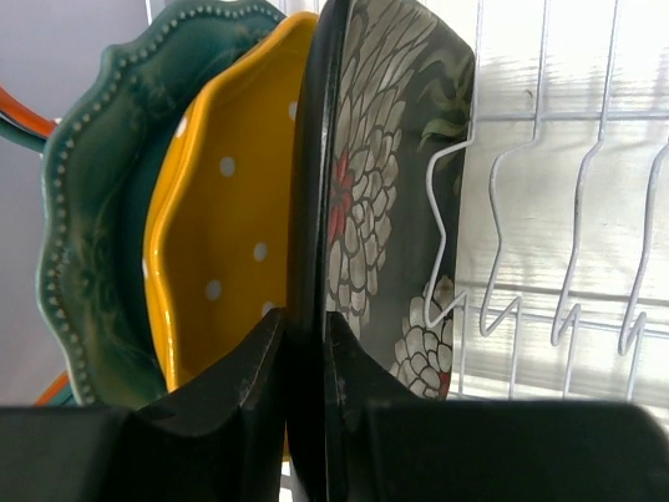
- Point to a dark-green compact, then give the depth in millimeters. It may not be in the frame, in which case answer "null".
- null
